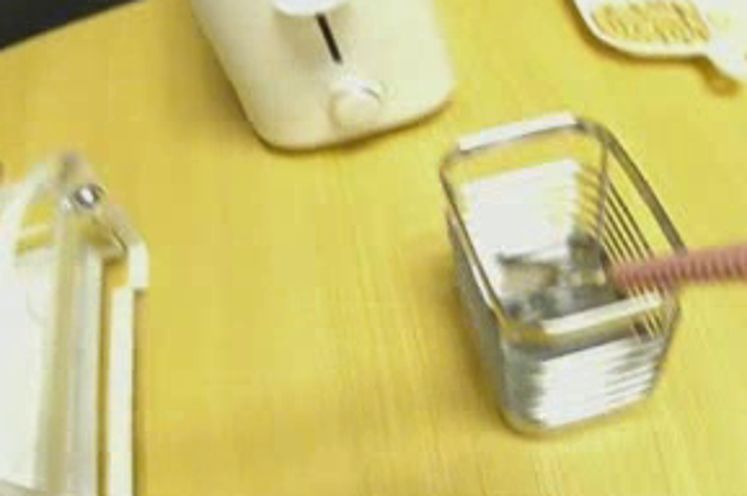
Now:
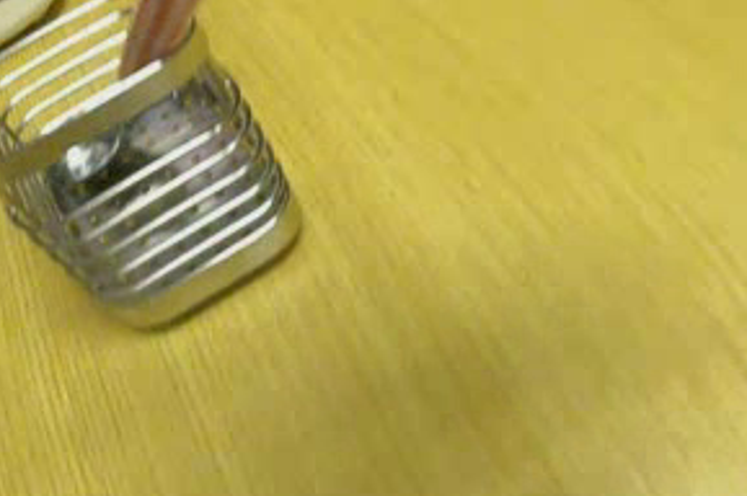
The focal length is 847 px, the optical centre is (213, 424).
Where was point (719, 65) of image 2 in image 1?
out of view
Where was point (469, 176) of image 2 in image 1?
out of view
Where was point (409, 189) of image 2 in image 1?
[729, 378]
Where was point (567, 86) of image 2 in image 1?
out of view
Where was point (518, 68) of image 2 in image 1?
out of view
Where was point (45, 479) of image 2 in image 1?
out of view
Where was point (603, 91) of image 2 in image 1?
out of view
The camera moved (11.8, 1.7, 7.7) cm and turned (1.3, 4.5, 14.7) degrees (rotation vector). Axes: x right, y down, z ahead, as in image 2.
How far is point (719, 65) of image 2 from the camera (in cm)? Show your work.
In image 1: out of view, so can't triangulate
Depth by eye ≈ 21.6 cm
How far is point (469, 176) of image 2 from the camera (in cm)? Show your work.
In image 1: out of view, so can't triangulate
Depth by eye ≈ 23.5 cm
